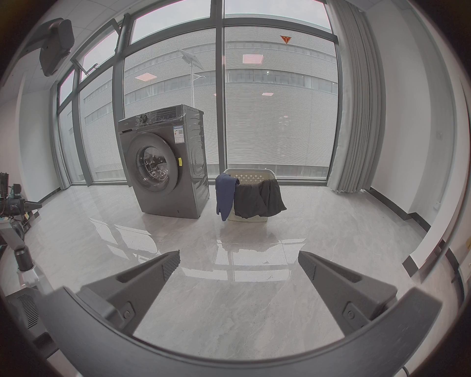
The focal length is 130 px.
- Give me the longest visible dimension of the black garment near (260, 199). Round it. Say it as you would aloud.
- Twelve inches
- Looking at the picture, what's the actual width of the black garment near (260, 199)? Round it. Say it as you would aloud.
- Nine inches
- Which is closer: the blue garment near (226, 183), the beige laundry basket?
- The blue garment
